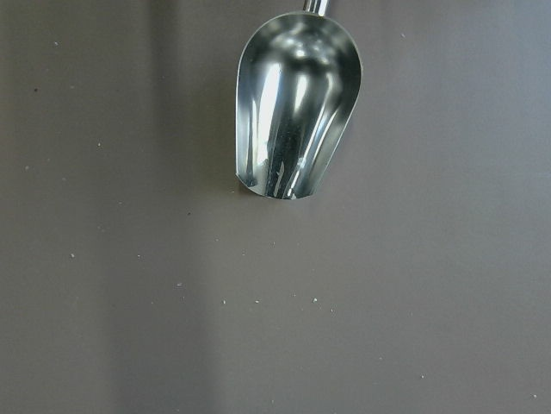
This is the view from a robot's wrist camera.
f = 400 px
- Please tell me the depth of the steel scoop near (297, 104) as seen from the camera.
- roughly 0.323 meters
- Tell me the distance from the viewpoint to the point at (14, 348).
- roughly 0.347 meters
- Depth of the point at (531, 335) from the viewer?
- roughly 0.364 meters
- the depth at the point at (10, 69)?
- roughly 0.338 meters
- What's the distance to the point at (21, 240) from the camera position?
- roughly 0.344 meters
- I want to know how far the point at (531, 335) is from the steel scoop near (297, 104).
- roughly 0.299 meters
